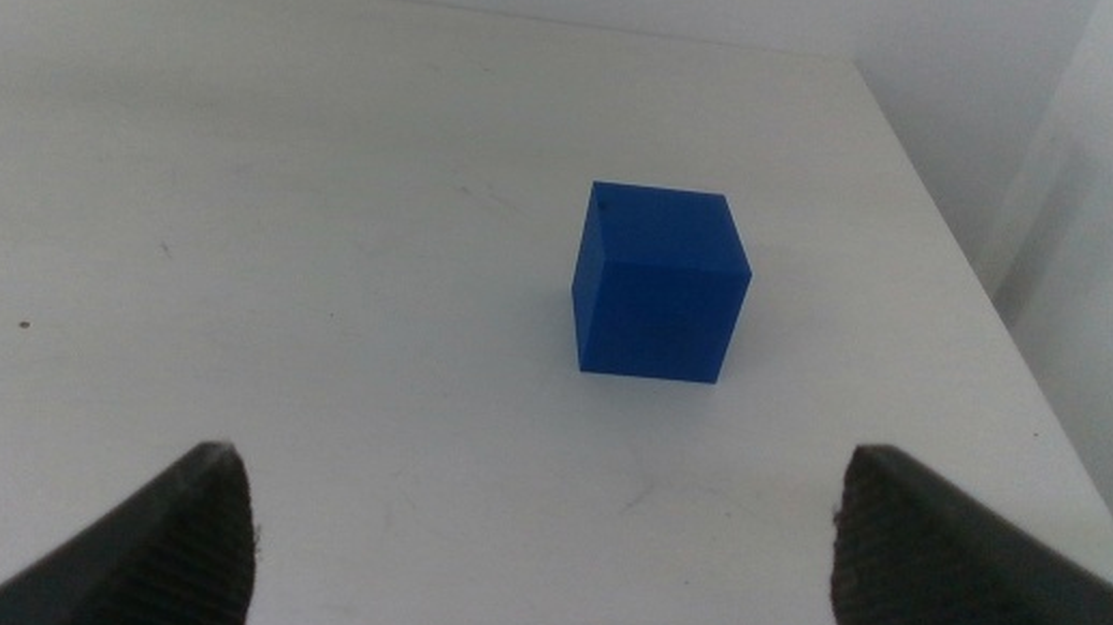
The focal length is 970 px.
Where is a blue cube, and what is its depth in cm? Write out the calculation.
Location: (662, 271)
Edges: (651, 376), (671, 190)
Size in the image = √((671 − 651)² + (376 − 190)²) = 187 px
Real size ≈ 6.9 cm
Distance from the camera = focal length × real size ÷ size in the image = 970 × 6.9 ÷ 187 = 35.8 cm
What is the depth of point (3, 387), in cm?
31.7
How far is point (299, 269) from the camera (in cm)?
38.6
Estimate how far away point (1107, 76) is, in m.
0.586
